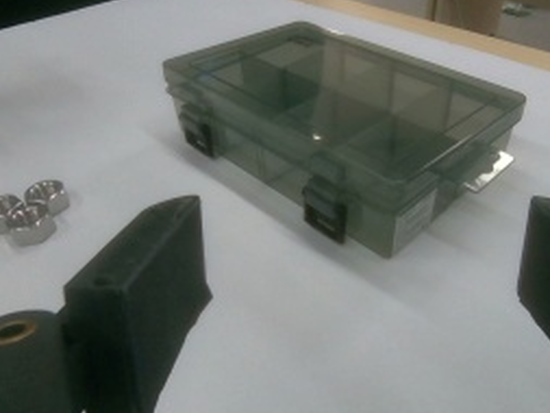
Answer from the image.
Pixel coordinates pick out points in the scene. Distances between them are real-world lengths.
As the crow flies, the spot at (303, 194) to the spot at (468, 229) is 94 mm.
The spot at (303, 194) lies at roughly 245 mm from the camera.
The segment joining the spot at (325, 33) and the spot at (446, 372) has a length of 276 mm.
A straight line from the spot at (238, 164) to the spot at (11, 157) would be 157 mm long.
The distance from the camera to the spot at (238, 164) is 308 mm.
